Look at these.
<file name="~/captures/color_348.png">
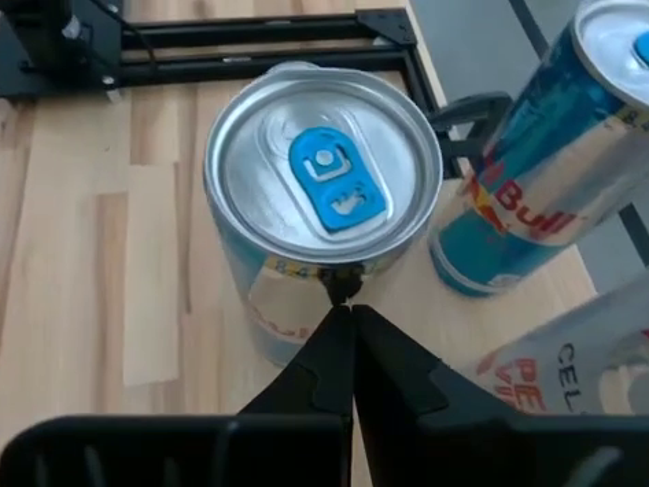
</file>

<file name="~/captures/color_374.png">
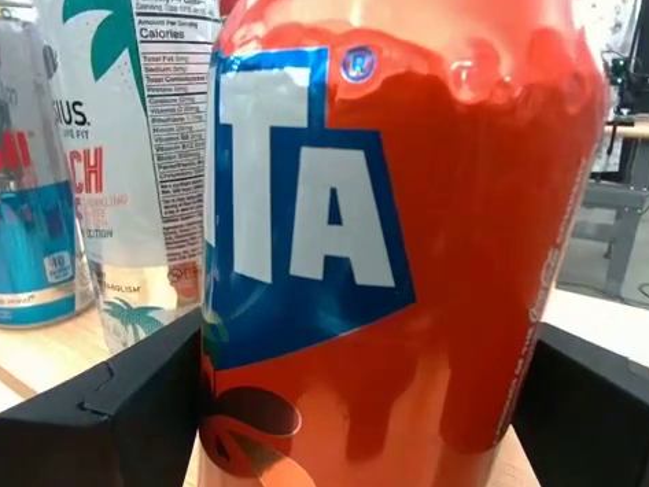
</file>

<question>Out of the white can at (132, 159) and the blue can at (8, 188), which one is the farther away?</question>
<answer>blue can</answer>
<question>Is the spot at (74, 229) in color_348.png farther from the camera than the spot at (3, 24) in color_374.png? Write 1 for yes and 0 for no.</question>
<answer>1</answer>
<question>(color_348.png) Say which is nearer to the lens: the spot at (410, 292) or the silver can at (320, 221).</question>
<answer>silver can at (320, 221)</answer>
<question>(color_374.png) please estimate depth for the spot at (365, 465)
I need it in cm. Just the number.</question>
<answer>6.9</answer>
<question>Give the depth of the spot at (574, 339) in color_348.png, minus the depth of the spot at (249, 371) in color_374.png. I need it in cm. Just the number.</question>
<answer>4.8</answer>
